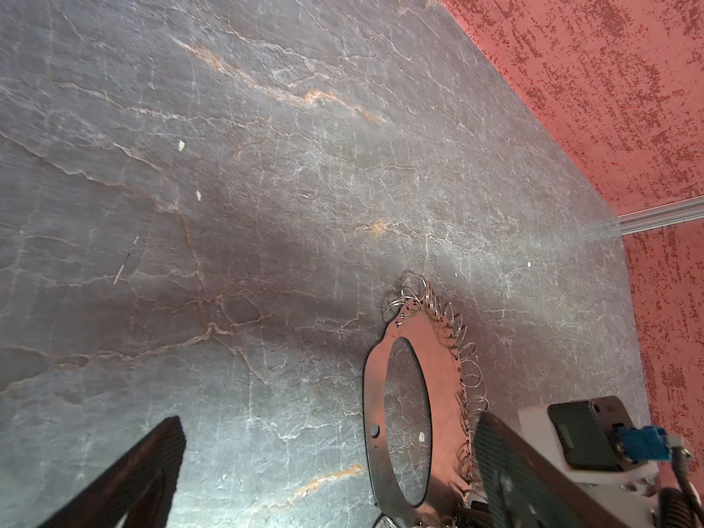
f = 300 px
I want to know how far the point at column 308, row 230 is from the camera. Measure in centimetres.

21.1 cm

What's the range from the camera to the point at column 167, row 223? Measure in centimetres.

15.5 cm

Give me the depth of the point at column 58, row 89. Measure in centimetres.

13.5 cm

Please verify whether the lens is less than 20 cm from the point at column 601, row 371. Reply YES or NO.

NO

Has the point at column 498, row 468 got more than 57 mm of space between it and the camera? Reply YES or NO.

YES

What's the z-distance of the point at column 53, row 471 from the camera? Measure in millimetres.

112 mm

